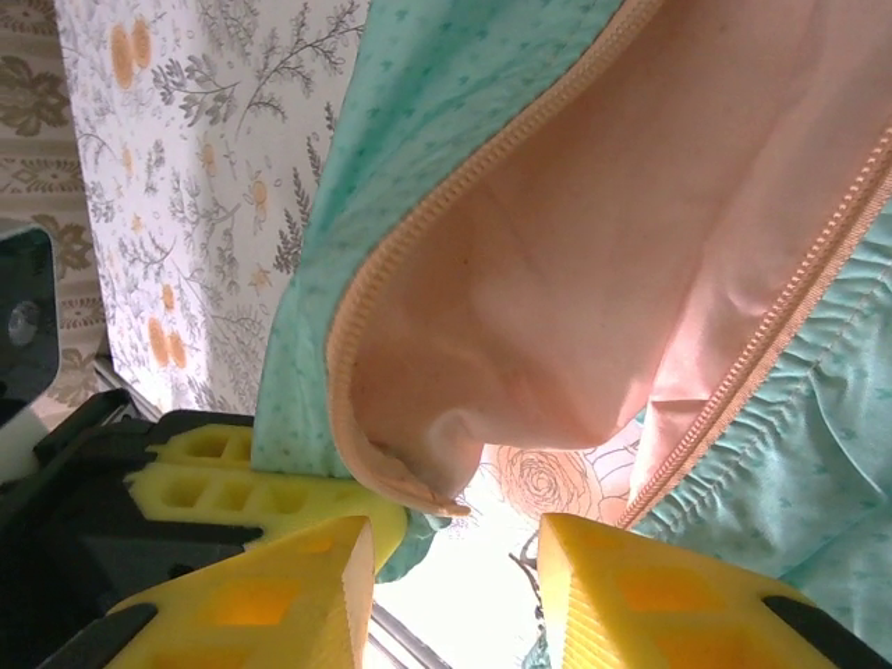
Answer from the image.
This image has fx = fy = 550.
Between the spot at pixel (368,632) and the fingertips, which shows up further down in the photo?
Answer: the spot at pixel (368,632)
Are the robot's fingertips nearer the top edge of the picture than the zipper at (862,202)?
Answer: no
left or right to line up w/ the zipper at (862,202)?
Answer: right
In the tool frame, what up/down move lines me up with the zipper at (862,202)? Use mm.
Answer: 52 up
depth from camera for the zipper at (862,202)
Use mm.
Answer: 100
